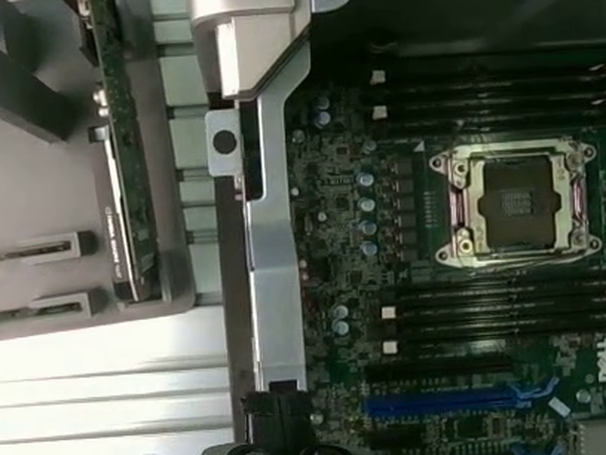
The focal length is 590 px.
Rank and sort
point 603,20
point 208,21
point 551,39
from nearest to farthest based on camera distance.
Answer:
point 208,21 < point 603,20 < point 551,39

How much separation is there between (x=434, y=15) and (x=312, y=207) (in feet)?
0.413

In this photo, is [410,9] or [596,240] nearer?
[410,9]

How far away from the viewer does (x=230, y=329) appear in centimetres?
35.3

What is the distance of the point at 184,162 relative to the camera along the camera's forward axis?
0.366 metres

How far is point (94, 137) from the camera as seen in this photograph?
286 millimetres

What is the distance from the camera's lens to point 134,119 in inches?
12.89

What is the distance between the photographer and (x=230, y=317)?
1.157 ft

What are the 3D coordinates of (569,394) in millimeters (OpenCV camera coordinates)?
(164, 104, 374)

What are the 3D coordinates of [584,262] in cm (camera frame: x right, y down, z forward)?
(17.1, 2.2, 37.2)

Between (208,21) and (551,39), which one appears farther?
(551,39)

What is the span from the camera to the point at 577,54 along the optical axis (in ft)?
1.209

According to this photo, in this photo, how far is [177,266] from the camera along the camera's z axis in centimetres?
35.9

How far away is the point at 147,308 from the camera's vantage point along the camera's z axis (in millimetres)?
356

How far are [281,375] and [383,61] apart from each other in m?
0.219

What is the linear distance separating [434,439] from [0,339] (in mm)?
276

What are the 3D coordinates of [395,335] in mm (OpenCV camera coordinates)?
(55, 65, 358)

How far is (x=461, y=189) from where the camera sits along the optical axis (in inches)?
14.28

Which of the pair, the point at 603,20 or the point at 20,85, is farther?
the point at 603,20

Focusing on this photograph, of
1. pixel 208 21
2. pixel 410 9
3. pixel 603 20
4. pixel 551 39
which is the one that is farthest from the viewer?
pixel 551 39

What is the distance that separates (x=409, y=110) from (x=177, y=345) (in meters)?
0.202

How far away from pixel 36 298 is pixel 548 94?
0.336 metres

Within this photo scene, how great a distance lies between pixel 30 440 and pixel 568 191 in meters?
0.367
